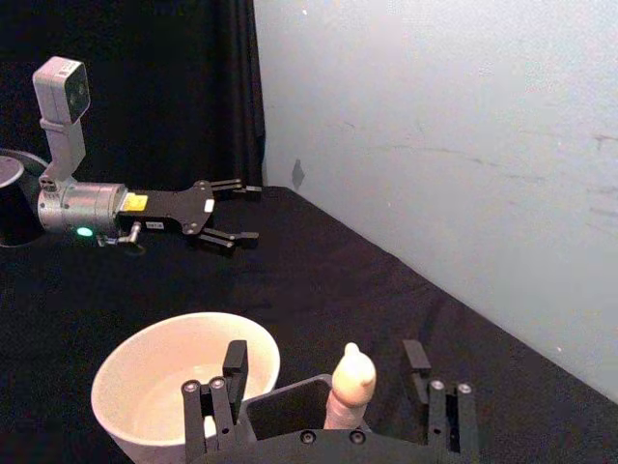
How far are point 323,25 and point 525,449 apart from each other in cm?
66.7

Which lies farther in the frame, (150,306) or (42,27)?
(42,27)

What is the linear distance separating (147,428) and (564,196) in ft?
1.328

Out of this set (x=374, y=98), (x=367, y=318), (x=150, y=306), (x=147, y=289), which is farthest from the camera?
(x=374, y=98)

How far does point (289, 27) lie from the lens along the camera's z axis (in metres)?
0.781

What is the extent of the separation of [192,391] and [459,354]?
13.12 inches

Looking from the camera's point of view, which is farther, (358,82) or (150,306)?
(358,82)

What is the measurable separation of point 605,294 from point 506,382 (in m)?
0.117

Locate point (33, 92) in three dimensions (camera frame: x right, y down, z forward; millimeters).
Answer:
(-568, -290, 782)

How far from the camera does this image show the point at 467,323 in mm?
435

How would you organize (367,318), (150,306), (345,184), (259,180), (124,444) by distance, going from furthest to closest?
(259,180)
(345,184)
(150,306)
(367,318)
(124,444)

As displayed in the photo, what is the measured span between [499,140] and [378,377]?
27.5 centimetres

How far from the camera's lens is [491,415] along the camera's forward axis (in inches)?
12.84

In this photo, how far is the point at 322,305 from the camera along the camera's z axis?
18.79 inches

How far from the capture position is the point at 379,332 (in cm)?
42.8

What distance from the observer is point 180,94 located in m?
0.919

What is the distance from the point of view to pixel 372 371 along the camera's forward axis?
0.152 meters

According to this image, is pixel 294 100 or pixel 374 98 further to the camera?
pixel 294 100

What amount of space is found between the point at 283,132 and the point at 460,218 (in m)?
0.555

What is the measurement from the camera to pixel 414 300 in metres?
0.480

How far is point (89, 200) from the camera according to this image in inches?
15.21

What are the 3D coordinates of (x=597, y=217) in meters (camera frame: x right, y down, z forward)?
(0.252, -0.013, 0.328)

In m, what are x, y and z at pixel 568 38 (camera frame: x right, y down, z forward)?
(0.224, -0.166, 0.323)
